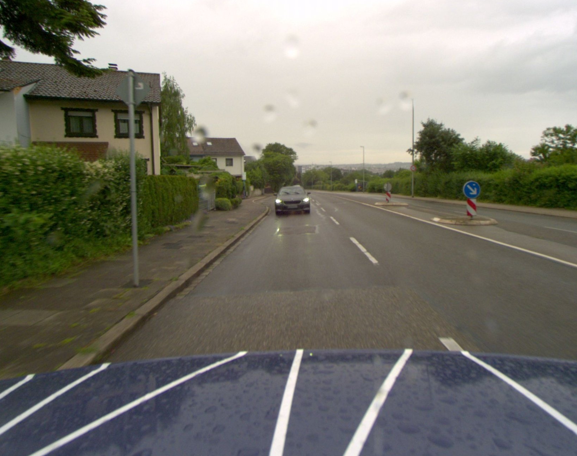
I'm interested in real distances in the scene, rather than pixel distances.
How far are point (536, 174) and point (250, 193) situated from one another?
109ft

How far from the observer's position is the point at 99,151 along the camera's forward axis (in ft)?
56.1

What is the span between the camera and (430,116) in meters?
31.3

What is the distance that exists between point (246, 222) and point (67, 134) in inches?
448

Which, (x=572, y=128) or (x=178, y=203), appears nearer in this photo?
(x=178, y=203)

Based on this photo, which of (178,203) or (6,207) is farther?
(178,203)

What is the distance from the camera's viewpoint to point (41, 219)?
17.7 ft

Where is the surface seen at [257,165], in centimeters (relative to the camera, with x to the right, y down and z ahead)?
(-520, -1069, 5396)

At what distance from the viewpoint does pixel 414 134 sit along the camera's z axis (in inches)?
1253

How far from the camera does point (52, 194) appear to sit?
559cm

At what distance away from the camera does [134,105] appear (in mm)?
4348

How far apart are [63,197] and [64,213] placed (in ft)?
0.91

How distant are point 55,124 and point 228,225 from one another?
11832 millimetres

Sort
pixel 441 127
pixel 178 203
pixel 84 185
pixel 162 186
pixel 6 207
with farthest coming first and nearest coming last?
pixel 441 127
pixel 178 203
pixel 162 186
pixel 84 185
pixel 6 207

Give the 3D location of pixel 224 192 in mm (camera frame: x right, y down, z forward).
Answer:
(-3746, -2172, 19078)

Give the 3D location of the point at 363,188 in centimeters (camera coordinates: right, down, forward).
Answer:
(1699, -908, 7072)

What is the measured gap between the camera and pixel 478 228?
34.6ft

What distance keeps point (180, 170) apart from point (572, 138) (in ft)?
92.7

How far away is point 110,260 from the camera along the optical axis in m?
7.04

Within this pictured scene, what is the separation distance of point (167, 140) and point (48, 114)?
23183 mm

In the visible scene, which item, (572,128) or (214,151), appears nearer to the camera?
(572,128)

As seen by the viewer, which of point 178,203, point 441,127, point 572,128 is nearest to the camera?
point 178,203

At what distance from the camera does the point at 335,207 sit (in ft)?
73.1
